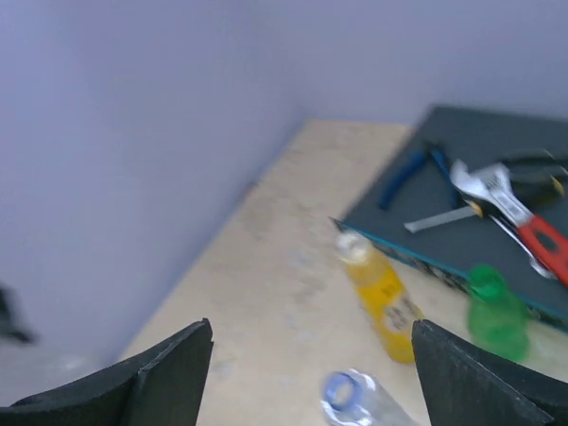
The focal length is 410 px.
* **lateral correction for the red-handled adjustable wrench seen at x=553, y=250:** Right
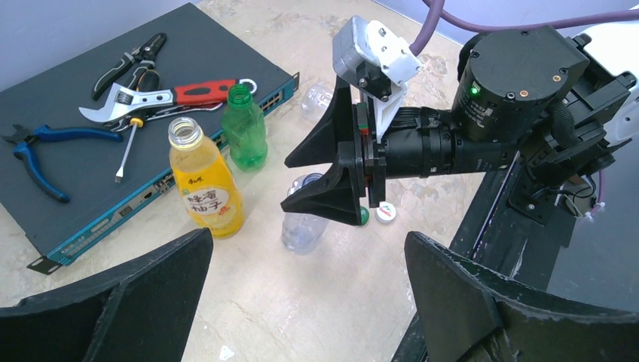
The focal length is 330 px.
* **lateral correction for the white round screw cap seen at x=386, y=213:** Right
